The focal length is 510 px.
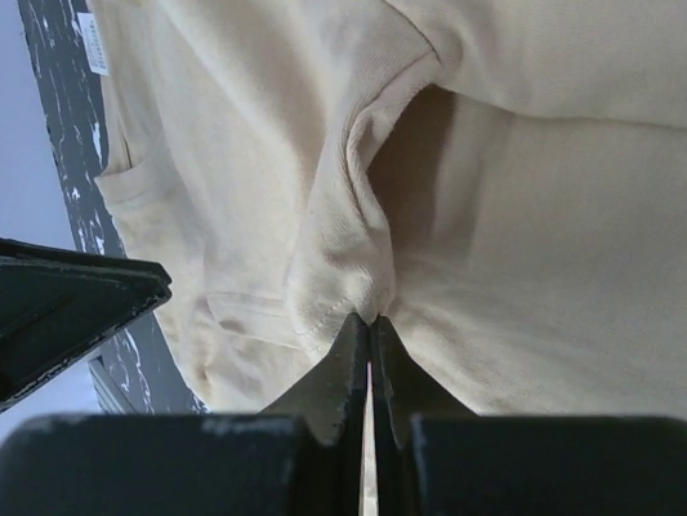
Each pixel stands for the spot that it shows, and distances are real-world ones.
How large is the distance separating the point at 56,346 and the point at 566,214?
0.663 feet

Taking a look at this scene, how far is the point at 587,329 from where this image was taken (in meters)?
0.12

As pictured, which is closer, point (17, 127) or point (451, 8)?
point (451, 8)

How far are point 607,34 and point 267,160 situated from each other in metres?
0.13

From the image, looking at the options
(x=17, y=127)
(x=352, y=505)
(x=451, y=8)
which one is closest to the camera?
(x=352, y=505)

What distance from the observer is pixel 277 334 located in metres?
0.24

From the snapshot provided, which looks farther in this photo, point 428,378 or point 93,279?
point 93,279

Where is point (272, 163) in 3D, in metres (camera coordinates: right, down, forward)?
(-0.027, -0.036, 0.195)

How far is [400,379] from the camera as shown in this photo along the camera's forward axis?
9.3 centimetres

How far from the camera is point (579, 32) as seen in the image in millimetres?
102

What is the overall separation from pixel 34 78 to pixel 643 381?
0.48 m

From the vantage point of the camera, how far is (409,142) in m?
0.14

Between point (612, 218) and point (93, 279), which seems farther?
point (93, 279)

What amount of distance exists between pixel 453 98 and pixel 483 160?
0.02 meters

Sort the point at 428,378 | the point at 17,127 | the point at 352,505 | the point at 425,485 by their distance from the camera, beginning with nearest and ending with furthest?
the point at 425,485 → the point at 352,505 → the point at 428,378 → the point at 17,127

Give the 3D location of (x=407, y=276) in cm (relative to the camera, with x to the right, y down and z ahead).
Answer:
(2.1, 0.6, 16.0)

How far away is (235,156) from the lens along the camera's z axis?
0.709ft

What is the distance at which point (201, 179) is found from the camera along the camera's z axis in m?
0.24

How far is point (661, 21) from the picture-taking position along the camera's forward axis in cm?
9.2

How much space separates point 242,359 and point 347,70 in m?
0.18

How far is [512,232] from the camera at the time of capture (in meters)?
0.13

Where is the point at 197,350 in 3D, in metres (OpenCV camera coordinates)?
(-0.085, 0.054, 0.302)

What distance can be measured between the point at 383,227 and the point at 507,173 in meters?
0.04
